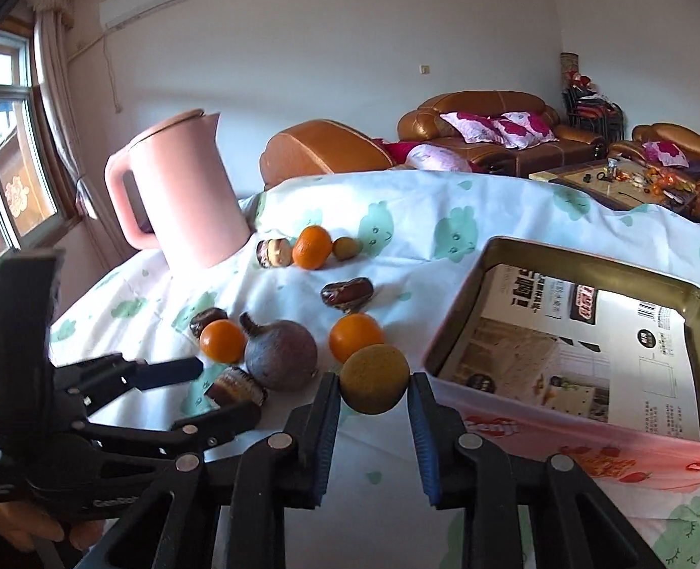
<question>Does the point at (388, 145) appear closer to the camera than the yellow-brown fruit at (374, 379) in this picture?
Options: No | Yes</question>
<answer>No</answer>
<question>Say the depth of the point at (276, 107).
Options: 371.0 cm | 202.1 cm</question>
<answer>202.1 cm</answer>
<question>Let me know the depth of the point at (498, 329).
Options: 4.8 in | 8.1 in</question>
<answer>8.1 in</answer>
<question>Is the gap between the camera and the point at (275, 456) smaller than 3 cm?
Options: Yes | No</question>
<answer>No</answer>
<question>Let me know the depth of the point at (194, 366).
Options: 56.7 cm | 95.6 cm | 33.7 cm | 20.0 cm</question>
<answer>20.0 cm</answer>
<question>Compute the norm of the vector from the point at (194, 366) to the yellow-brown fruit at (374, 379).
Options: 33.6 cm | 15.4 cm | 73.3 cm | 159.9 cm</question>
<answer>15.4 cm</answer>
